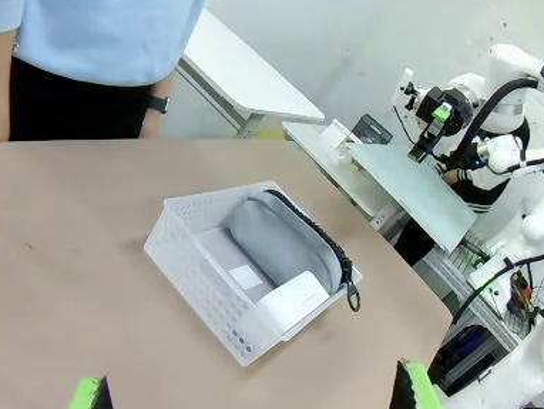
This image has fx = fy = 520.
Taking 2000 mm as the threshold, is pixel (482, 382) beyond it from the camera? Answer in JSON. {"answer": false}
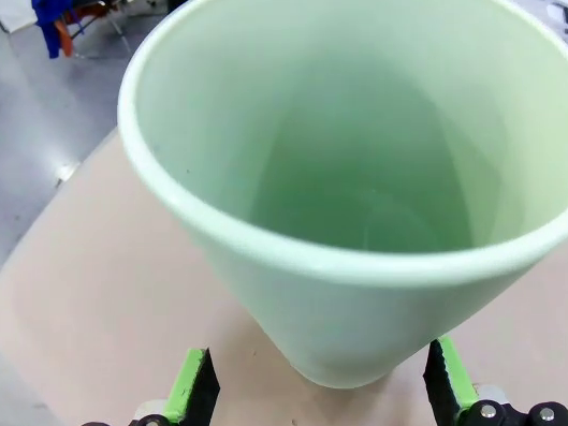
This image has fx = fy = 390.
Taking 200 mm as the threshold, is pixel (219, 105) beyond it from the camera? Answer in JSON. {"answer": false}
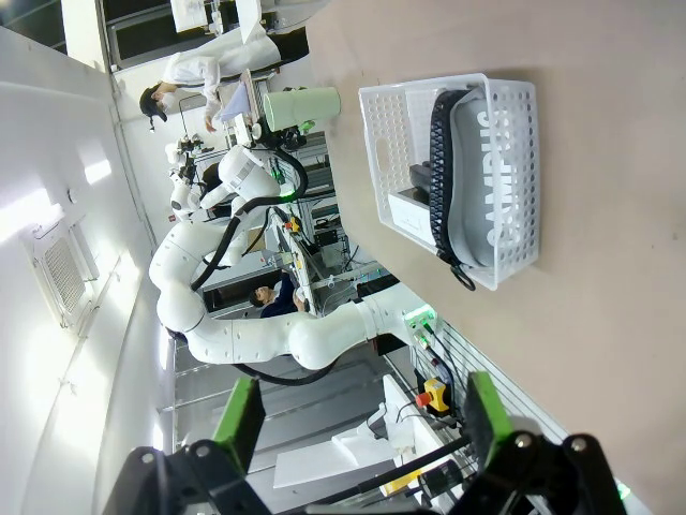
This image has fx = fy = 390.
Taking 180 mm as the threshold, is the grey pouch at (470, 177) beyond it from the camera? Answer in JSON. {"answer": true}
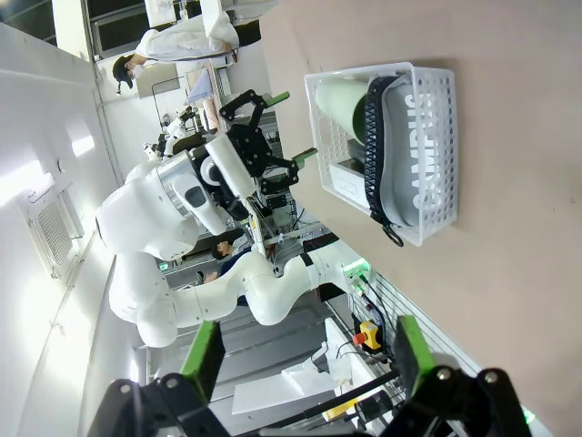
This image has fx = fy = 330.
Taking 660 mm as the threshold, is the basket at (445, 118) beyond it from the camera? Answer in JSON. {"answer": false}
